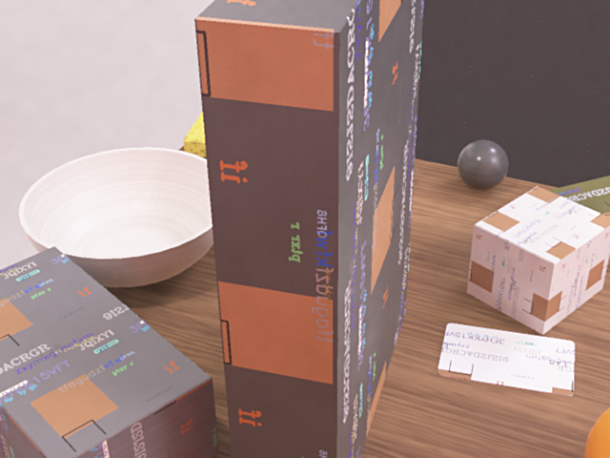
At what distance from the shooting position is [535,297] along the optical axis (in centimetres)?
62.2

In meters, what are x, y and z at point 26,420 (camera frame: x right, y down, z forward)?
(-0.147, 0.101, 0.485)

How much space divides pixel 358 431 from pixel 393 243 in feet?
0.36

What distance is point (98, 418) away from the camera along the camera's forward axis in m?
0.49

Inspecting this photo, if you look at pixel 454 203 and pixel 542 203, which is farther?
pixel 454 203

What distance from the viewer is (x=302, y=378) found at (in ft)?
1.44

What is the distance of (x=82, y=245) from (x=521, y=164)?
654mm

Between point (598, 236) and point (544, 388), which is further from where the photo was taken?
point (598, 236)

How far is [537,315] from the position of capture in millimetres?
627

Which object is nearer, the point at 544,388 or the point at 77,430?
the point at 77,430

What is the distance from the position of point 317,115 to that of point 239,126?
0.03 m

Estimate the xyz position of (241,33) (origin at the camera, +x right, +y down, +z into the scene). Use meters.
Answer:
(-0.024, -0.074, 0.351)

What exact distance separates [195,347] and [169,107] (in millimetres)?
2332

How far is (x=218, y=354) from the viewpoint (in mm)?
619

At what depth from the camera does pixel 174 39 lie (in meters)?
3.35

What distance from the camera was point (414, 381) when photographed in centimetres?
59.5

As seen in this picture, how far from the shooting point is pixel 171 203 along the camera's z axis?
750 millimetres

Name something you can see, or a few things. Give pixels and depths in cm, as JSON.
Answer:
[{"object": "box", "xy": [538, 258], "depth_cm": 60.5}, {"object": "card", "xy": [508, 359], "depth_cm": 61.0}]
